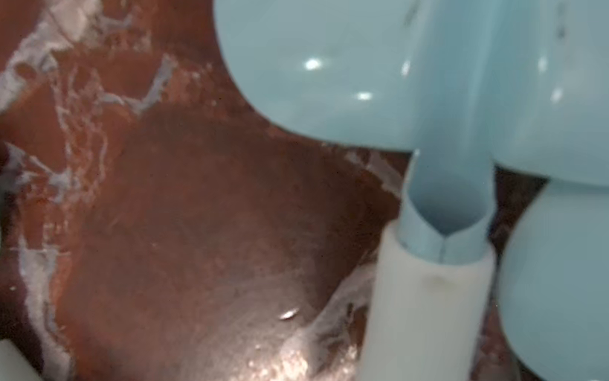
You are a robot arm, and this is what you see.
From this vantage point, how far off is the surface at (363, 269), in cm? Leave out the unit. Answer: 10.4
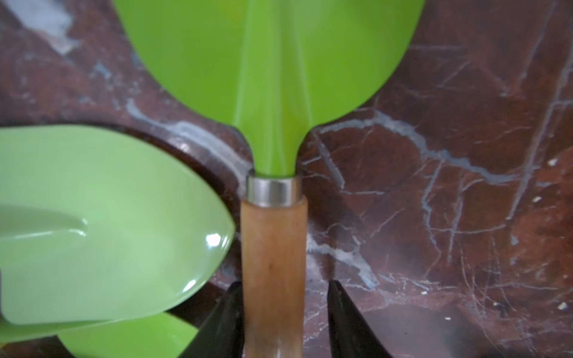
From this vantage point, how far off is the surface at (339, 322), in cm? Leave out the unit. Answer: 7.3
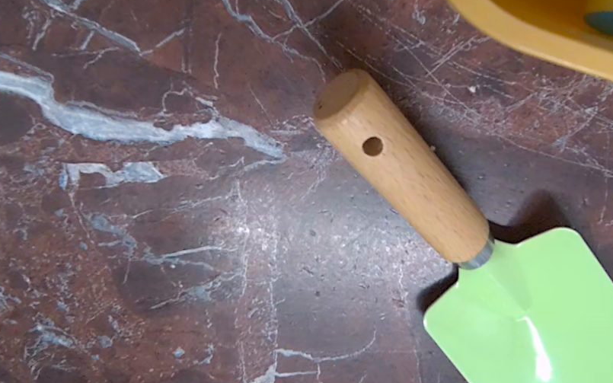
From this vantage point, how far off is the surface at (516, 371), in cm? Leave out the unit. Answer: 22.4
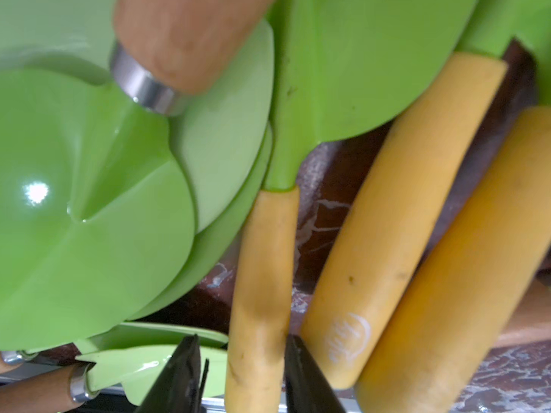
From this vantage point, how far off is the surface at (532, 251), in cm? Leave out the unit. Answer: 7.4
